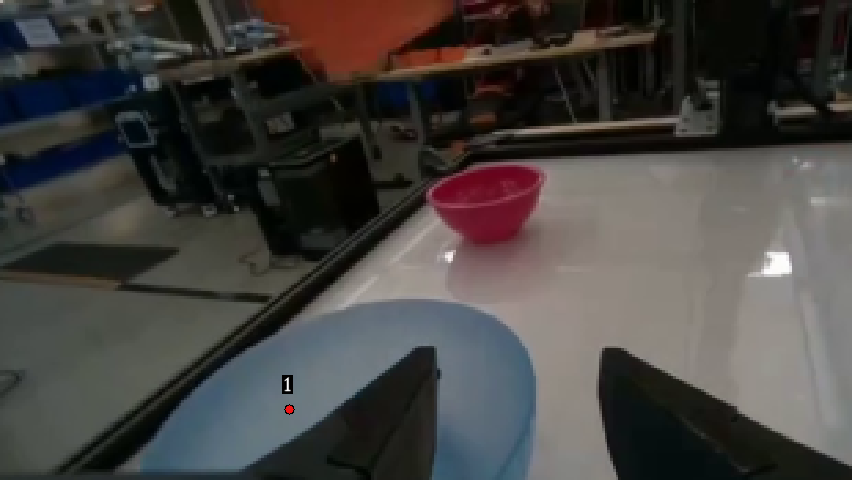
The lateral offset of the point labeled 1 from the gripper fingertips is 116 mm to the left.
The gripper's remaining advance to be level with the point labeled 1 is 143 mm.
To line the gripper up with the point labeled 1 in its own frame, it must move 104 mm down.
